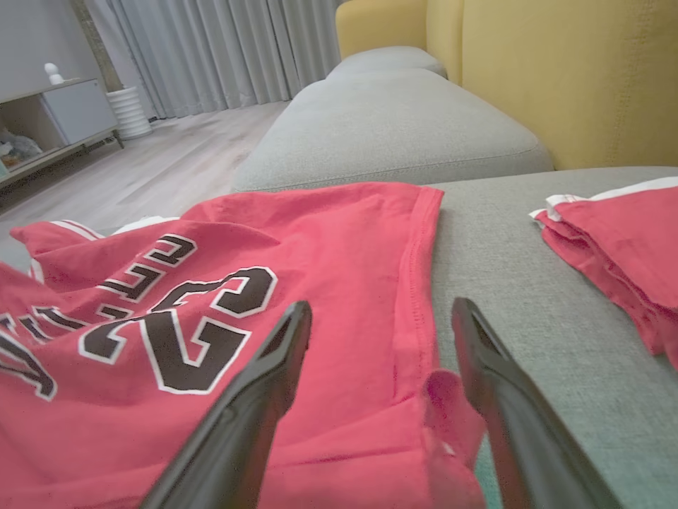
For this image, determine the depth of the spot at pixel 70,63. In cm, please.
283.1 cm
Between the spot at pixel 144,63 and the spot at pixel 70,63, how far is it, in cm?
78.7 cm
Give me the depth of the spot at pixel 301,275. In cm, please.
22.8 cm
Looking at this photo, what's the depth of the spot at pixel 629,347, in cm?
15.4 cm
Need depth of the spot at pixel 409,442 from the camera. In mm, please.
112 mm
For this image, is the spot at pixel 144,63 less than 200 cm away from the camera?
no
